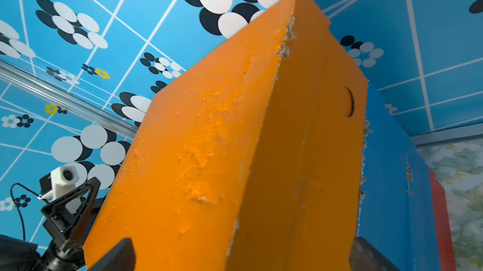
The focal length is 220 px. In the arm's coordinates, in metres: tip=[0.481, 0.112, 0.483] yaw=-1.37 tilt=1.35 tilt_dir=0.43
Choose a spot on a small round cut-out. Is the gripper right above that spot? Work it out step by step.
Small round cut-out: at (349, 101)
Where the gripper would land: (251, 256)
Error right in the image: about 0.050 m
Error up in the image: about 0.121 m
Image right, in the arm's axes = (cos(yaw), sin(yaw)) = (cos(-1.37), sin(-1.37)) = (0.199, -0.980)
Image up, in the arm's axes = (-sin(yaw), cos(yaw)) = (0.980, 0.199)
Move = error right * image right + error up * image up = 0.050 * (0.199, -0.980) + 0.121 * (0.980, 0.199) = (0.129, -0.025) m
Goal = tip + move = (0.481, 0.112) + (0.129, -0.025) = (0.610, 0.087) m
Distance to move = sqrt(0.129^2 + (-0.025)^2) = 0.131 m
Lined up (within 0.02 m)? 0.131 >= 0.02, so no
